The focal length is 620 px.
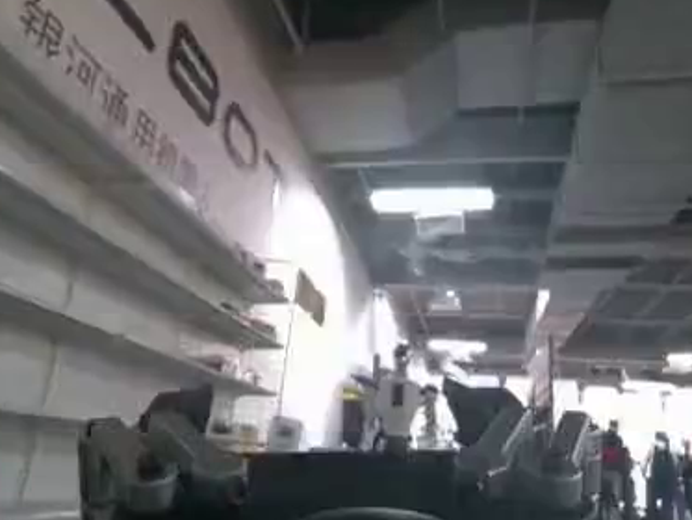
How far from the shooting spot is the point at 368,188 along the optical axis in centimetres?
699.5

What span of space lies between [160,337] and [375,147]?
323.2cm

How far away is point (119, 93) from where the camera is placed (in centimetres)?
277.6

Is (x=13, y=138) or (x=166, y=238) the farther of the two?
(x=166, y=238)

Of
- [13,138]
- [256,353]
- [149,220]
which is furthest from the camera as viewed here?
[256,353]

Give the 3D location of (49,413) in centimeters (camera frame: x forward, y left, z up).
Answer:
(223.1, 111.2, -57.3)

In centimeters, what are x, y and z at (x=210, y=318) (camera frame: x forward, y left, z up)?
(341.1, 76.2, -32.7)

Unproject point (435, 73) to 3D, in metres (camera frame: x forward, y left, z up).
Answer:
(4.902, -0.699, 1.477)

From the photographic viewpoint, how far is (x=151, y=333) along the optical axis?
3.031 meters

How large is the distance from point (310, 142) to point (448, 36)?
1.656m

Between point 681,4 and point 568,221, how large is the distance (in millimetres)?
3215

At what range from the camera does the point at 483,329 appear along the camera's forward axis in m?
8.650

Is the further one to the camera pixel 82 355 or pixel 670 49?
pixel 670 49

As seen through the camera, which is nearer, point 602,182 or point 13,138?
point 13,138

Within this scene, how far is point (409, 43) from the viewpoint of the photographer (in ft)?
15.583

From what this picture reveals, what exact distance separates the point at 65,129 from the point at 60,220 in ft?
1.019

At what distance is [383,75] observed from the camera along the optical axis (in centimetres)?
471.2

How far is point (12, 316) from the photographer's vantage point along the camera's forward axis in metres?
2.002

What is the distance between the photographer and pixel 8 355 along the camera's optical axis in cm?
205.6

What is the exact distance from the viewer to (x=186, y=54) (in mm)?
3392

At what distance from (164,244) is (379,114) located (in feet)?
8.631

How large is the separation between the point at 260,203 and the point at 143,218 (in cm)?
185.2

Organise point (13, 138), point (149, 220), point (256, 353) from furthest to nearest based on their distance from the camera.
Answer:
point (256, 353) > point (149, 220) > point (13, 138)
